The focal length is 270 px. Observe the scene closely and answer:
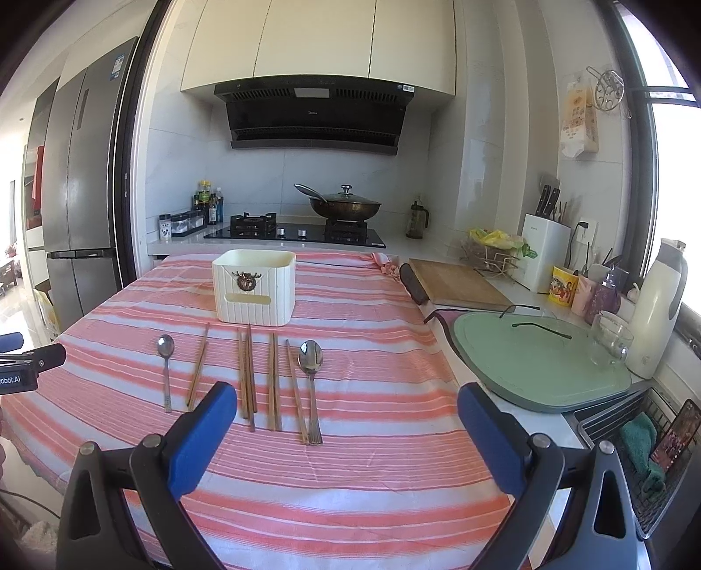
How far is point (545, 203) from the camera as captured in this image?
0.672 metres

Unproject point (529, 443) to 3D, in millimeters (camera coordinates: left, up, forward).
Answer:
(-59, -45, 63)

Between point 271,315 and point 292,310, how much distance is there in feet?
0.228

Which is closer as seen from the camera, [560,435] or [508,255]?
[560,435]

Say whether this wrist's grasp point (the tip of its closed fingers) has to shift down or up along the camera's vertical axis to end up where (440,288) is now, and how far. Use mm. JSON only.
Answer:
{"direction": "up", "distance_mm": 71}

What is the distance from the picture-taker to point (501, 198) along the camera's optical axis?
0.907 meters

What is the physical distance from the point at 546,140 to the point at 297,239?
3.514 ft

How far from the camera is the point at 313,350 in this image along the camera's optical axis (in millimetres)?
442

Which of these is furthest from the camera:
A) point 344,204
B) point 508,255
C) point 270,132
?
point 270,132

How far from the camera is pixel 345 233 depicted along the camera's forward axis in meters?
1.150

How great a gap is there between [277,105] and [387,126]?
554 mm

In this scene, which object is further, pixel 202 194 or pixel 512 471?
pixel 202 194

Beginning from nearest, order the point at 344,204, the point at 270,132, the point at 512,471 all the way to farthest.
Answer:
the point at 512,471, the point at 344,204, the point at 270,132

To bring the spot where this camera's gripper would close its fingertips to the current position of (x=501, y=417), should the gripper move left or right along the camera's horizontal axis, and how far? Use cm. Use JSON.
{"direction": "right", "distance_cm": 5.6}

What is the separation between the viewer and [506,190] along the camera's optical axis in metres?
0.865

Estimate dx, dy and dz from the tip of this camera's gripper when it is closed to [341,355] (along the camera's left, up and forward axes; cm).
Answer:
(0.9, -5.5, 33.8)

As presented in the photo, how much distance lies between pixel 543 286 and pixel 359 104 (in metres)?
1.112

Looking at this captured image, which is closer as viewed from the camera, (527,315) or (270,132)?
(527,315)

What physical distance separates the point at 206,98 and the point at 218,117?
19.9cm

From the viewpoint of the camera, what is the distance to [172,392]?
325mm

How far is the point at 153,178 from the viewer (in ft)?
2.775

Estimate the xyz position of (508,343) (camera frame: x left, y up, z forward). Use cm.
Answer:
(-27.8, -6.8, 39.8)

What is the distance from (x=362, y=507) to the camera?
21.5 centimetres

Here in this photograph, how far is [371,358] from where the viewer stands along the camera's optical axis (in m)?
0.467

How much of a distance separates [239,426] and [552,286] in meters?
0.921

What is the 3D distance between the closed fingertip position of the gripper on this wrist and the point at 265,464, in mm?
211

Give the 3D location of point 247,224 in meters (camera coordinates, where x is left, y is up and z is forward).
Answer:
(0.449, 0.358, 1.129)
